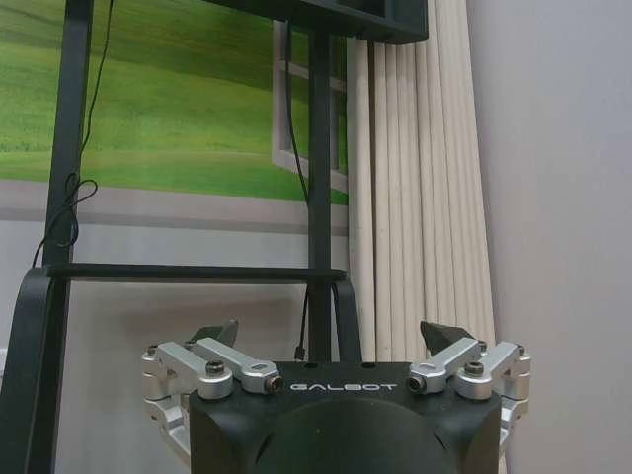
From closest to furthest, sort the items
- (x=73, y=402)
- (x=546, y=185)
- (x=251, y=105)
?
(x=73, y=402) < (x=546, y=185) < (x=251, y=105)

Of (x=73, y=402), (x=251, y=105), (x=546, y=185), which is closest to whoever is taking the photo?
(x=73, y=402)

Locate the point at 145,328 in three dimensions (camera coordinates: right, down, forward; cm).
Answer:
(-36.3, 19.4, 83.8)

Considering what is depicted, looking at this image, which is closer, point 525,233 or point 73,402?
point 73,402

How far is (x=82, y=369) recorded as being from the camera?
78.9cm

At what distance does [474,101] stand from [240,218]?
0.737 metres

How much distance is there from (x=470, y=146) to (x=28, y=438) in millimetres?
1082

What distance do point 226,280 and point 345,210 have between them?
0.461m

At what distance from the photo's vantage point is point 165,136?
2.958 ft

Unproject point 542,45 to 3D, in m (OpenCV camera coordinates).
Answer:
(0.550, -0.462, 0.913)

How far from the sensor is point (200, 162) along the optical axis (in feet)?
3.024

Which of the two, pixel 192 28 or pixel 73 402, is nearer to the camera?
pixel 73 402

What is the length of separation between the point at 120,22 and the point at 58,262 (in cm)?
59.5

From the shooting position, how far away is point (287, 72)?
3.353 feet

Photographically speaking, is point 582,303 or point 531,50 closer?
point 582,303

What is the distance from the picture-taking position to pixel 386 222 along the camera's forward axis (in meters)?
0.912

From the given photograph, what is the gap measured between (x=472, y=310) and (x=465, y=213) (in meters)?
0.245

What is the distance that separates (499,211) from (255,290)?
65.9cm

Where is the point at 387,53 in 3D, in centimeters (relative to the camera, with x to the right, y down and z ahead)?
(19.2, -47.2, 97.6)

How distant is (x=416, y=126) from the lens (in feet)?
3.233

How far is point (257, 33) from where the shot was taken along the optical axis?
3.320 feet

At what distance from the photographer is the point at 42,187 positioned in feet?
2.641

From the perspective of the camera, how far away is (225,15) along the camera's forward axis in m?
0.987
